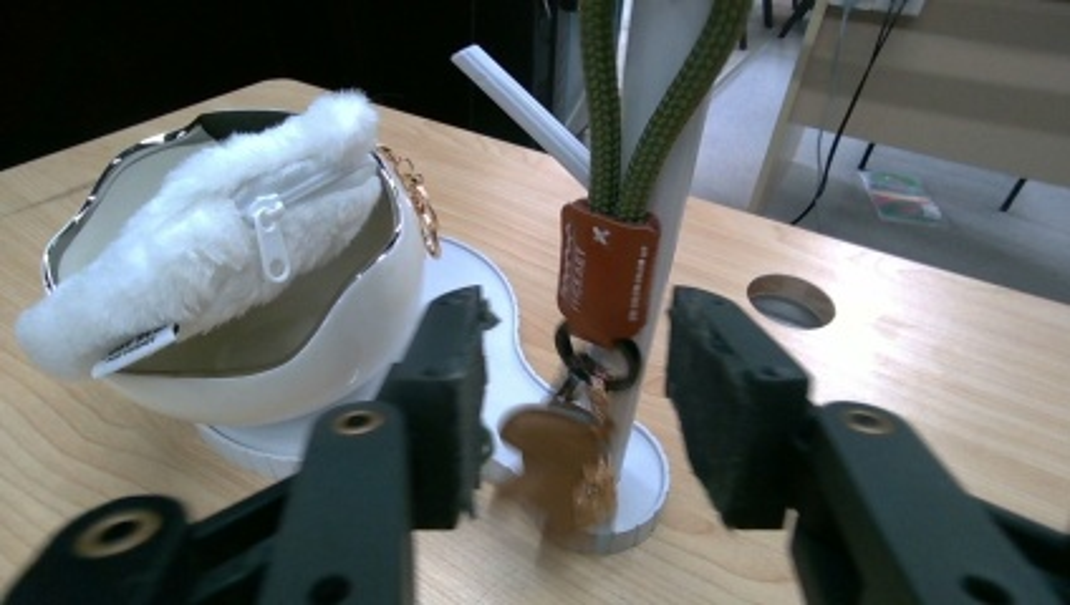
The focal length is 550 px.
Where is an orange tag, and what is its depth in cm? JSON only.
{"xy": [606, 245], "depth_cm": 11.3}
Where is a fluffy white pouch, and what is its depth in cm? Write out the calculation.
Pixel: (273, 195)
Edge pixels: (34, 359), (374, 133)
Apparent span = √((374 - 34)² + (359 - 133)²) = 408 px
Physical span ≈ 11.2 cm
Distance = focal length × physical span / apparent span = 550 × 11.2 / 408 = 15.1 cm
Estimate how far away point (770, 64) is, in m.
2.652
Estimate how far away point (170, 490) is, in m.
0.224
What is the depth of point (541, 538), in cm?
21.2
